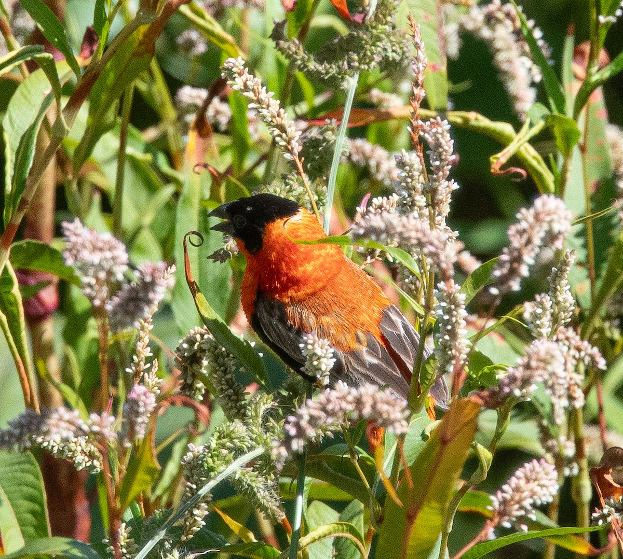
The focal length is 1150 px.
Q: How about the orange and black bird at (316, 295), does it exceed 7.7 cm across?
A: no
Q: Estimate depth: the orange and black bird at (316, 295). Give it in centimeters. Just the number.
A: 45.8
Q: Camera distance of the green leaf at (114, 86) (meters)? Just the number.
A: 0.381
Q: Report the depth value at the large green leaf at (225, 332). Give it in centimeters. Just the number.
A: 34.1
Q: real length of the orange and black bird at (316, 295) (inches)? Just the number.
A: 4.6
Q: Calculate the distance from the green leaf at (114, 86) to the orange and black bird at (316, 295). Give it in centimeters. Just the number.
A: 12.5
